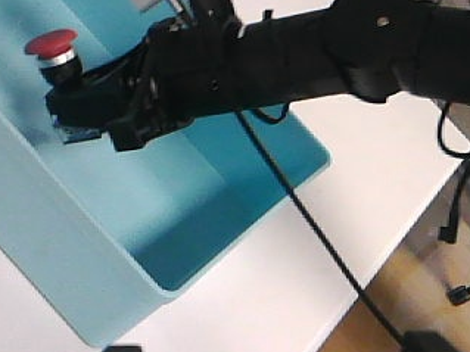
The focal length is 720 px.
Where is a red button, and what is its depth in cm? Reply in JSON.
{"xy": [56, 41], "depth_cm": 50.4}
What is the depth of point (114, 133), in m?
0.459
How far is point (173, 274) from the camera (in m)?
0.571
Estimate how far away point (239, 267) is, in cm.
62.0
